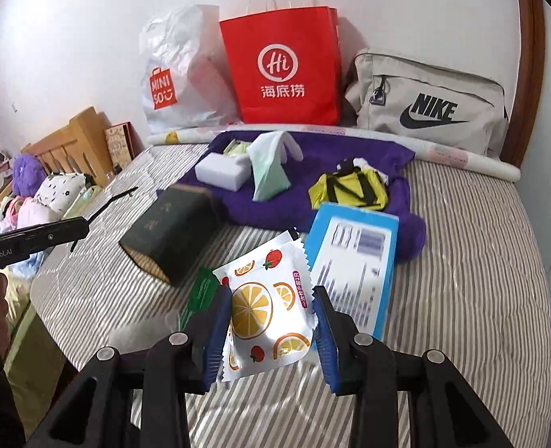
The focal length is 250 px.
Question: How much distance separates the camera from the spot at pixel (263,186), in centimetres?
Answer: 34.7 centimetres

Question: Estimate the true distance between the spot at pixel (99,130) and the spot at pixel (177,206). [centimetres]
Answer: 88.3 centimetres

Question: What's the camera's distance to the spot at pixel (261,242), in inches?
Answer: 12.5 inches

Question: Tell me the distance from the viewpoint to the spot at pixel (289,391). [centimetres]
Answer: 19.0 centimetres

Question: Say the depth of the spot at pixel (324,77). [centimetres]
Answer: 42.3 centimetres

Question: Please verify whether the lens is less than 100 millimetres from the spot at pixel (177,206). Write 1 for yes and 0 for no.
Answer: 0

